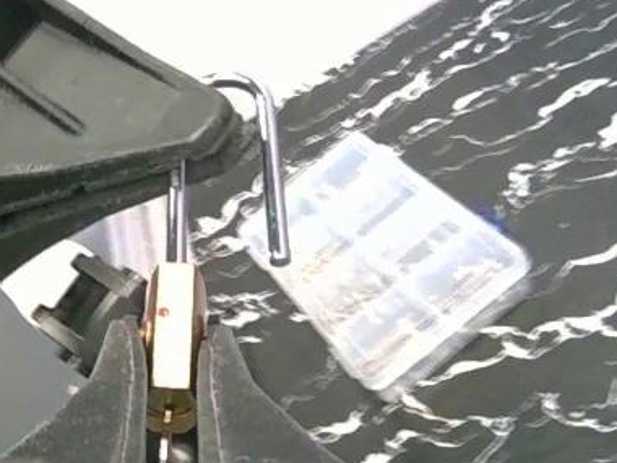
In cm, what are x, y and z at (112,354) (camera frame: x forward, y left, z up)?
(11.4, 3.3, -2.1)

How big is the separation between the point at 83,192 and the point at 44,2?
5.1 centimetres

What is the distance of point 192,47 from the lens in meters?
0.74

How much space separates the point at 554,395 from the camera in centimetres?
46.1

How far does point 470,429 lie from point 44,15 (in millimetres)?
383

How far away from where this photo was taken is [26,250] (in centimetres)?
17.8

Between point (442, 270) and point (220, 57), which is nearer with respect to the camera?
point (442, 270)

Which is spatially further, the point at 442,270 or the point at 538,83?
the point at 538,83

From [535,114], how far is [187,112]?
0.50 meters

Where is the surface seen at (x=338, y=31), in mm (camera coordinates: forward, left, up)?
(768, -29, 212)

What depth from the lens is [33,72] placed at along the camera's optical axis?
0.564 feet

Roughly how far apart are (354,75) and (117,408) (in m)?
0.67

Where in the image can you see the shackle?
(275,190)

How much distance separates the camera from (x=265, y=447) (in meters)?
0.08

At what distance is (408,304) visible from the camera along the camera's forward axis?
1.644ft

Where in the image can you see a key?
(159, 455)

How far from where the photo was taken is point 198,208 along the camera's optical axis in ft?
2.33

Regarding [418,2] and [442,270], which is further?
[418,2]

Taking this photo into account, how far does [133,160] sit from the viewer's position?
0.15 m
